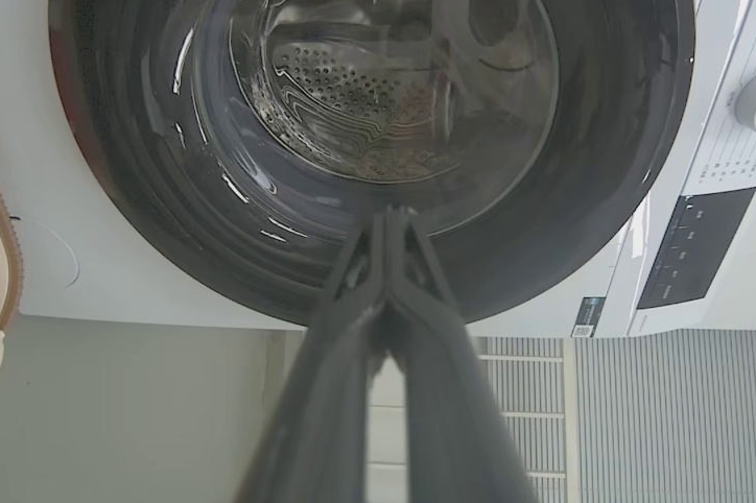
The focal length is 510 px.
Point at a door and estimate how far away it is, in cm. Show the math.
Position in the image: (127, 143)
Endpoints: (55, 77), (689, 77)
Apparent span = 689 − 55 = 634 px
True span ≈ 48.8 cm
Distance = focal length × true span ÷ apparent span = 510 × 48.8 ÷ 634 = 39.3 cm
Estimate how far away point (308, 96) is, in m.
0.51
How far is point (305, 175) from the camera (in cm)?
54.9
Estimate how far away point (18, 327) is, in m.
0.67
